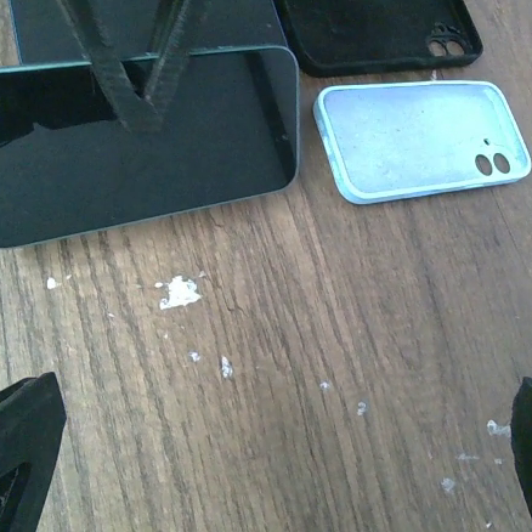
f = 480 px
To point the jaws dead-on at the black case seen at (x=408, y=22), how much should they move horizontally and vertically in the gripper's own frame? right 8.5 cm; up 7.0 cm
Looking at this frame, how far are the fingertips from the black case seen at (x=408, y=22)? 32.1 cm
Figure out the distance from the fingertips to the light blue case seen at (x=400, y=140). 24.2 cm
